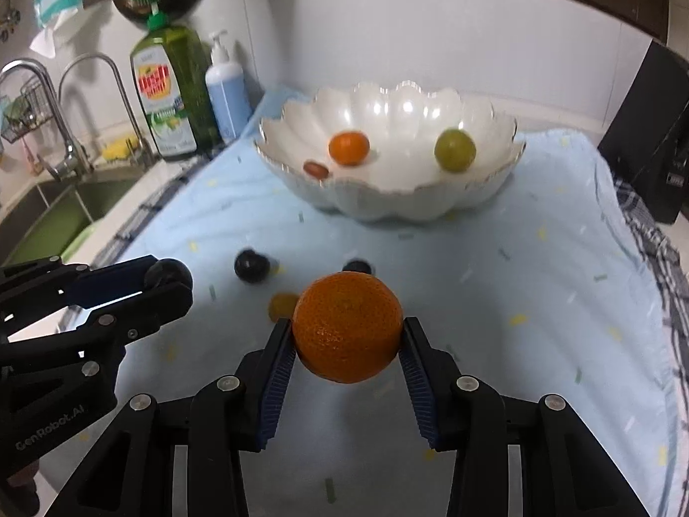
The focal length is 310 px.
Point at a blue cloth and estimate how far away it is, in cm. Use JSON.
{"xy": [537, 289], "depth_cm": 21.2}
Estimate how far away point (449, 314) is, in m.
0.208
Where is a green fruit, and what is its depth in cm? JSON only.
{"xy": [454, 150], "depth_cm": 30.6}
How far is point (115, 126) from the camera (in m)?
0.545
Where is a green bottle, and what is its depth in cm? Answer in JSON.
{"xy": [169, 60], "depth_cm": 32.5}
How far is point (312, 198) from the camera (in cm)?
26.6
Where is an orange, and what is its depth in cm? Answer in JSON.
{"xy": [346, 318], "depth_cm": 10.6}
